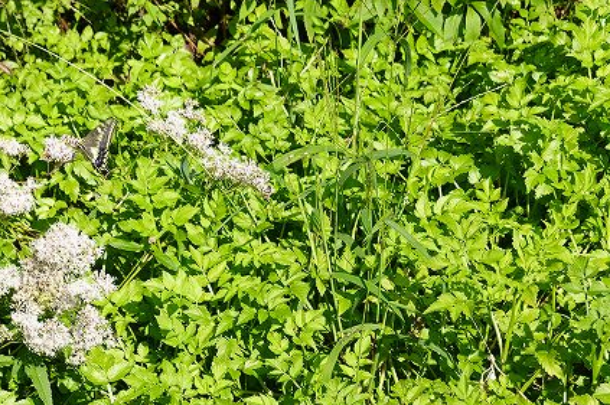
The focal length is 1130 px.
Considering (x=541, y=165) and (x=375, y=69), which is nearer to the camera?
(x=541, y=165)

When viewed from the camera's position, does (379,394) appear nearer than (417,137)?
Yes

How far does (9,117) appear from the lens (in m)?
3.48

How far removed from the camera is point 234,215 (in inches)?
119

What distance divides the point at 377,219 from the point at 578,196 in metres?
0.54

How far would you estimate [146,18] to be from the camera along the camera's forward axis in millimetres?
4068

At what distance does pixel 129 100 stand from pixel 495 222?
132 cm

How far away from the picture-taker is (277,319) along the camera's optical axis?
2756 mm

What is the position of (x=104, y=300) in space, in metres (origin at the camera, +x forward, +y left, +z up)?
(2.75, 0.49, -0.24)

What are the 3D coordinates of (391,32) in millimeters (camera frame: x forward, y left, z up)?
(3790, -287, 565)

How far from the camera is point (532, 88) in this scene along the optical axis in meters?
3.55

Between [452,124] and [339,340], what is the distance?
1.06 m

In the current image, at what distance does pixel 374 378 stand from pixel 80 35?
2.06 m

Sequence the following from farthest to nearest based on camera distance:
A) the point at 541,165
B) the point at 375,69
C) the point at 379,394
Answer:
1. the point at 375,69
2. the point at 541,165
3. the point at 379,394

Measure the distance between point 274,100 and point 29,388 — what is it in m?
1.21

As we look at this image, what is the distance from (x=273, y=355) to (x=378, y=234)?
1.52ft

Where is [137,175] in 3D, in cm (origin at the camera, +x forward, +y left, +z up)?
(300, 44, 7)

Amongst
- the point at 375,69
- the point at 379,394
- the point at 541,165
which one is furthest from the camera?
the point at 375,69

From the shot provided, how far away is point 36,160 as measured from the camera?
136 inches

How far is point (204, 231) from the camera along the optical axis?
2.98 metres

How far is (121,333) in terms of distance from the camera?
2798mm

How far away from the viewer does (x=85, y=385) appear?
2736 millimetres
